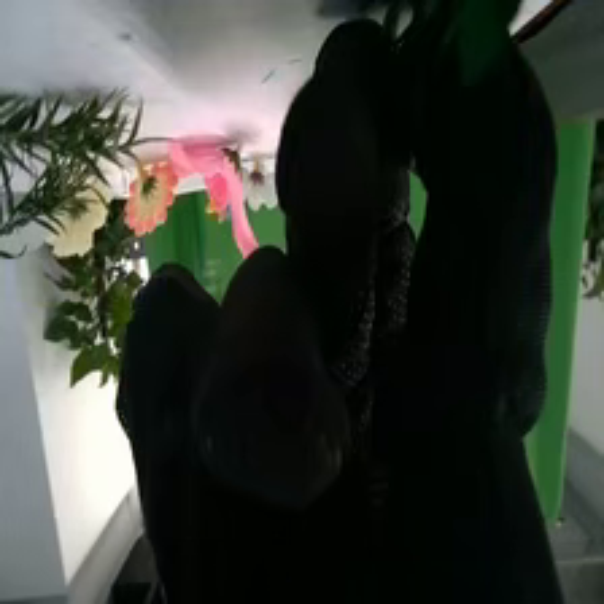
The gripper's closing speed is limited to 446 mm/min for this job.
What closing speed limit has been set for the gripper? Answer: 446 mm/min
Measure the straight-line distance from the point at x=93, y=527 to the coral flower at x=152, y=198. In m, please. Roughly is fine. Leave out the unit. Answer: 3.2
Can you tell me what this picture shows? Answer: Large dark gripper fingers fill the middle of the view, with flowers, leafy greenery and a bright green panel behind them against pale surfaces.
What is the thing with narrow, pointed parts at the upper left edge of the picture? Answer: It is a sprig of green leaves.
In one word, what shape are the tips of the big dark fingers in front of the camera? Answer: Rounded
